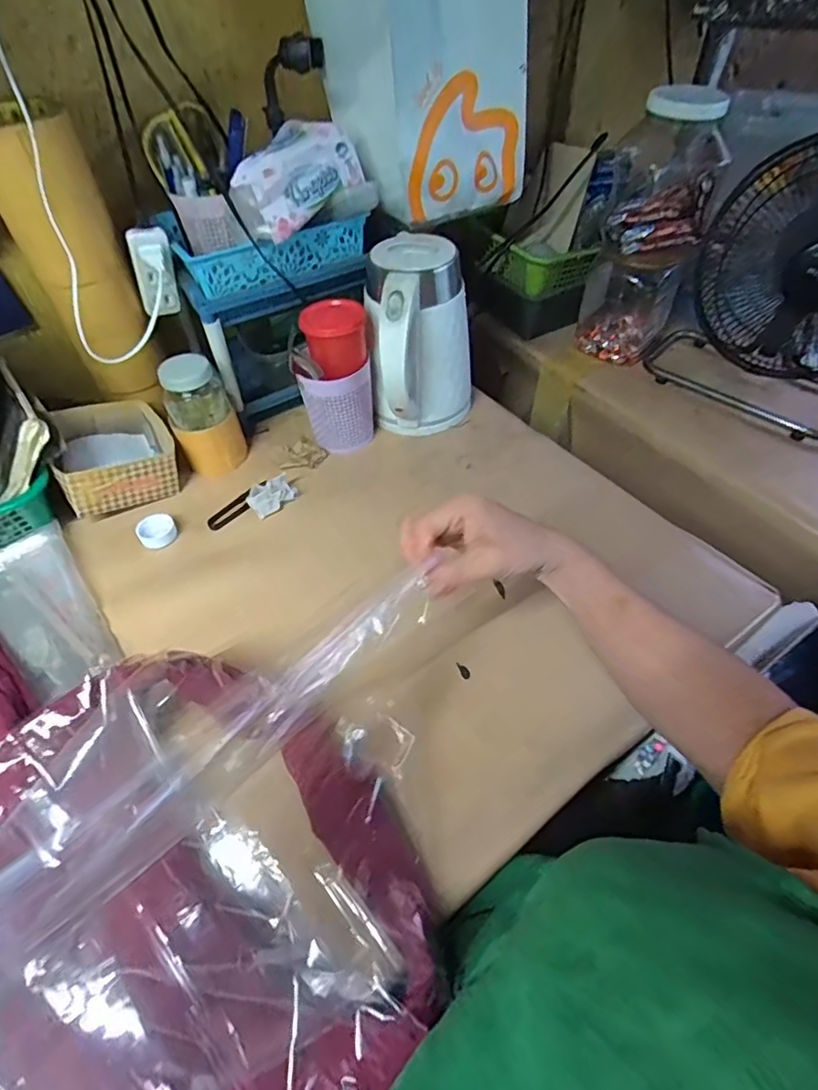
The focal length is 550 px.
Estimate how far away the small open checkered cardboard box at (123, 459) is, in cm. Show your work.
Edge pixels: (52, 464), (178, 464)
Actual size ≈ 16.0 cm
Apparent size = 178 − 52 = 126 px
Depth = focal length × actual size / apparent size = 550 × 16.0 / 126 = 69.8 cm
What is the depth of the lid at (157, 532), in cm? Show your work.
Edge pixels: (135, 532), (179, 532)
Actual size ≈ 5.2 cm
Apparent size = 179 − 135 = 44 px
Depth = focal length × actual size / apparent size = 550 × 5.2 / 44 = 65.0 cm
